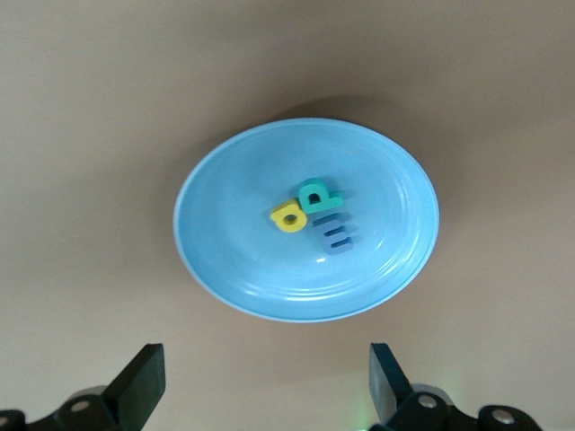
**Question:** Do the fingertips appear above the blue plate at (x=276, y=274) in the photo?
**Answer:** No.

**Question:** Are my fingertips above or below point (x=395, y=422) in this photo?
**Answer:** Above.

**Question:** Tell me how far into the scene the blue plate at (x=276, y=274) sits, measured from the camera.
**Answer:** 12.1 inches.

